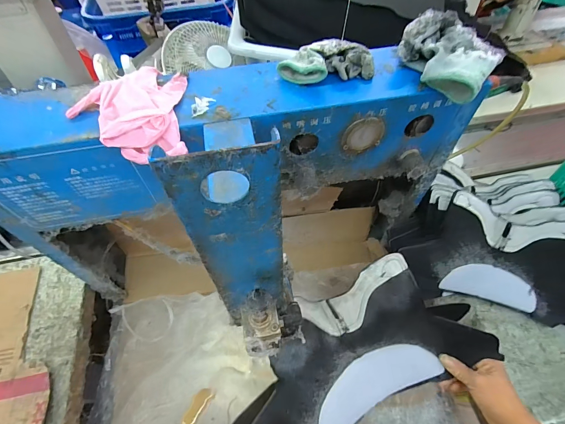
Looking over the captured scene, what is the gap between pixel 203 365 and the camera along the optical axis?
0.603 meters

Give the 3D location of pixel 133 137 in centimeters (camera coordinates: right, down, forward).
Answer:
(-16.5, -8.2, 33.6)

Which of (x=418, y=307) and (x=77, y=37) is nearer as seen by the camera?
(x=418, y=307)

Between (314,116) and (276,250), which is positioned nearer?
(276,250)

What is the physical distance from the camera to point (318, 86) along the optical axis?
0.391m

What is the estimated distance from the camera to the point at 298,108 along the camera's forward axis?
0.365 m

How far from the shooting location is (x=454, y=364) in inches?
16.59

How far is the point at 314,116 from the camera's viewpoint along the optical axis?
37.5 cm

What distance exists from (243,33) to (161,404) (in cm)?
68.9

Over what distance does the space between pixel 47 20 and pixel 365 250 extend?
3.206 feet

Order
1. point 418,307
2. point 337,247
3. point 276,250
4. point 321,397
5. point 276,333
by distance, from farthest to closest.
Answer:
point 337,247
point 418,307
point 321,397
point 276,333
point 276,250

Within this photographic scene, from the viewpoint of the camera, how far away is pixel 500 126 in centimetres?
57.4

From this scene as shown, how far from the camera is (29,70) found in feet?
2.607

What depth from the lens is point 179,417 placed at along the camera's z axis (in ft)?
1.842

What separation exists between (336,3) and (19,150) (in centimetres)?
52.9

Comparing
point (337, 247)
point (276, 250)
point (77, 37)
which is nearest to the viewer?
point (276, 250)

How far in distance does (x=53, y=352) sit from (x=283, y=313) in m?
0.485

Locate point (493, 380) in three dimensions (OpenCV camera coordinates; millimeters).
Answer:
(272, 217, 386)

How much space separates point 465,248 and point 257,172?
1.824ft

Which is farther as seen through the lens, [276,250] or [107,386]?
[107,386]

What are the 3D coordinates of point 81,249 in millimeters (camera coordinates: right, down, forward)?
(-391, 73, 585)

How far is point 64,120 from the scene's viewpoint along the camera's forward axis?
1.172 ft

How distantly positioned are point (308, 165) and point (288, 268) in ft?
0.520
